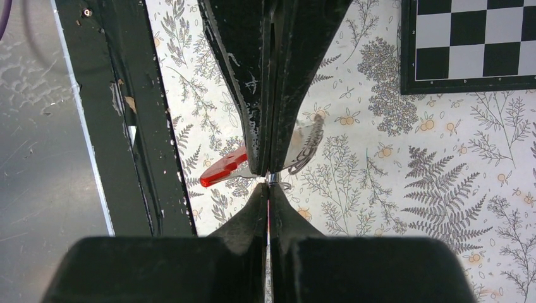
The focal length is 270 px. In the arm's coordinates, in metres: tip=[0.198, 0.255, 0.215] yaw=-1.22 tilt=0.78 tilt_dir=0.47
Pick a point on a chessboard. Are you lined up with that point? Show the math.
Chessboard: pixel (468, 53)
Going straight down, the gripper lands at: (289, 153)
Error right in the image ≈ 0.198 m
Error up in the image ≈ 0.114 m
Image right, in the arm's axes = (cos(yaw), sin(yaw)) = (cos(-1.22), sin(-1.22)) = (0.344, -0.939)
Image up, in the arm's axes = (-sin(yaw), cos(yaw)) = (0.939, 0.344)
Move = error right × image right + error up × image up = 0.198 × (0.344, -0.939) + 0.114 × (0.939, 0.344) = (0.175, -0.147) m
New position = tip + move = (0.198, 0.255) + (0.175, -0.147) = (0.373, 0.108) m
Length of the move = √(0.175² + (-0.147)²) = 0.229 m
Lined up (within 0.02 m)? 0.229 ≥ 0.02, so no
